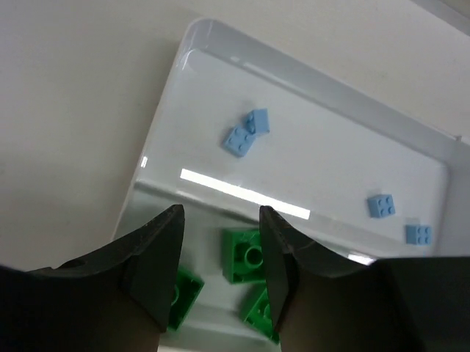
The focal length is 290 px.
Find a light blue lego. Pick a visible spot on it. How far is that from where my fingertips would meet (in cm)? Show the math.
Where the fingertips would meet: pixel (225, 211), depth ~ 14.9 cm
Light blue lego: pixel (380, 205), depth ~ 22.5 cm
Ahead = object depth - fingertip depth = 22.5 - 14.9 = 7.6 cm
Right of the fingertips ~ 11.9 cm
Down from the fingertips ~ 0.4 cm
Total distance = sqrt(ahead**2 + right**2 + down**2) = sqrt(7.6**2 + 11.9**2 + 0.4**2) = 14.1 cm
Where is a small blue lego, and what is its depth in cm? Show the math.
Location: (239, 142)
Edges: (232, 152), (246, 130)
Size in pixels = sqrt((246 - 232)**2 + (152 - 130)**2) = 26 px
Actual size ~ 1.7 cm
Distance = focal length * actual size / size in pixels = 290 * 1.7 / 26 = 19.0 cm
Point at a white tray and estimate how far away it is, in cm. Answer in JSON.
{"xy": [338, 148], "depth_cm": 22.6}
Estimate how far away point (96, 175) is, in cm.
17.4
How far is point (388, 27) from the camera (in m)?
0.25
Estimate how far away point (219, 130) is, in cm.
19.7
